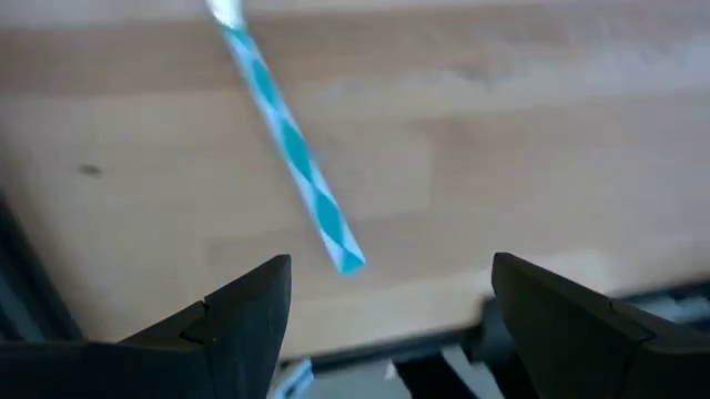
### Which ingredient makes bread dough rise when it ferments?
Yeast

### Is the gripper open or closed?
It is open.

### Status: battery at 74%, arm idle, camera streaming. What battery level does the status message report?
The battery is at 74%.

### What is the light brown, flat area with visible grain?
A wooden surface

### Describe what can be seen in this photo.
A slim, stick-like item with a teal and white diamond pattern lies on a pale wooden surface. Two black gripper fingers reach in from the lower corners, and dark-edged objects are partly visible at the bottom and left. The picture is somewhat blurry.

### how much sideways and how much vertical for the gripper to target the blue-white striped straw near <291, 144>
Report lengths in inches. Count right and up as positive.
-1.5, +1.0

